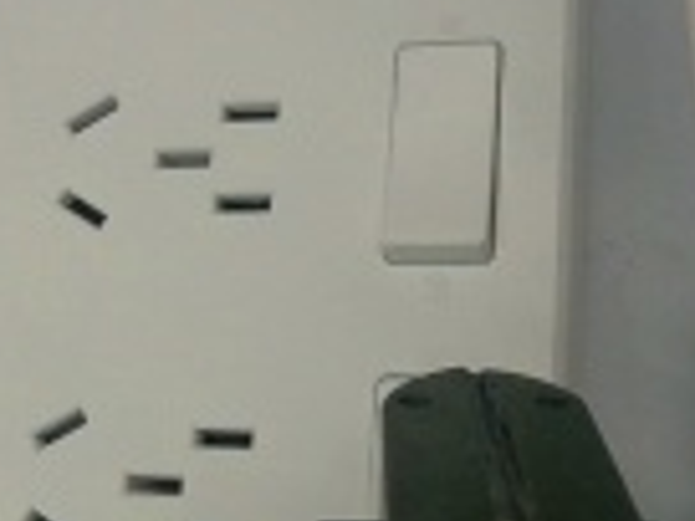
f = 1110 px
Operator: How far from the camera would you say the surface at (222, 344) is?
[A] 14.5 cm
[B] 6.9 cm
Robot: [A]
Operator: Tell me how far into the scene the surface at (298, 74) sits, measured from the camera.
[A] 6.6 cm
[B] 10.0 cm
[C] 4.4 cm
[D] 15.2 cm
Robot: [D]
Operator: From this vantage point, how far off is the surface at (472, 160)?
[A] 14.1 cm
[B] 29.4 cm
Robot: [A]
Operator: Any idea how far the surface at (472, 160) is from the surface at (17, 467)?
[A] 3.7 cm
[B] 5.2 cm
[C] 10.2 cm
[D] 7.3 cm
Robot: [D]
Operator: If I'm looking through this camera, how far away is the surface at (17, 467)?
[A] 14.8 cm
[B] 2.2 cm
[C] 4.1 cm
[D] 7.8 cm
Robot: [A]
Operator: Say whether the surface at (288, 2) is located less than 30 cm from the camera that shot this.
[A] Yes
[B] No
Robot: [A]
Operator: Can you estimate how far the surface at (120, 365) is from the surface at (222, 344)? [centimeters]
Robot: 1.5 cm
